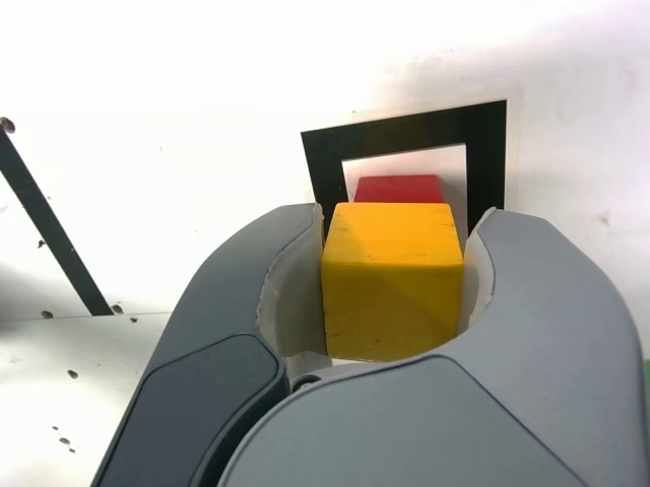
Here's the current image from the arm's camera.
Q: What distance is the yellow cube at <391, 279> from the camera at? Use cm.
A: About 11.0 centimeters.
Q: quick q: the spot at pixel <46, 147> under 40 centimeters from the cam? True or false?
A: true
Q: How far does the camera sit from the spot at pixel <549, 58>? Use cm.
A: I'd estimate 16.7 centimeters.
